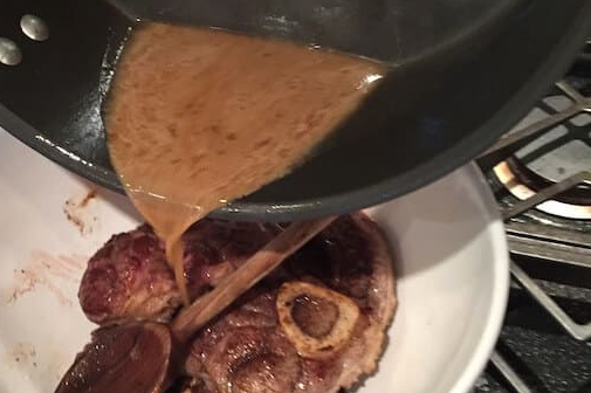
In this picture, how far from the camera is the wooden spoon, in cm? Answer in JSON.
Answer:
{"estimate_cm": 68.1}
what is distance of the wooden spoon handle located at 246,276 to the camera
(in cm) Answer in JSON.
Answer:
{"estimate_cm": 66.5}
